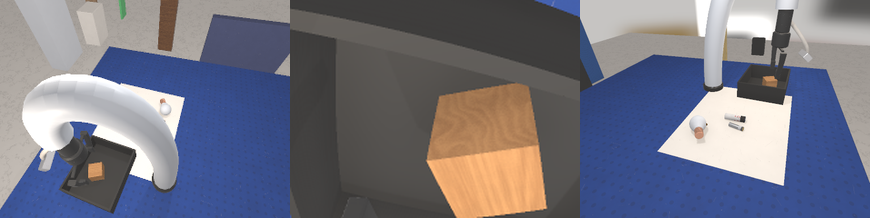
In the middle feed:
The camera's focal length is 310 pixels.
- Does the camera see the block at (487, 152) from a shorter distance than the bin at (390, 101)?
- Yes
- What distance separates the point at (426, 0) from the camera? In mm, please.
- 98 millimetres
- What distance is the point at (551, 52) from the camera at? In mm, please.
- 88 millimetres
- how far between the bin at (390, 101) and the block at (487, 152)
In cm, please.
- 7.3 centimetres
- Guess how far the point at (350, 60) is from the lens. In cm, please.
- 16.2 centimetres
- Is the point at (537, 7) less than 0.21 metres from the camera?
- Yes
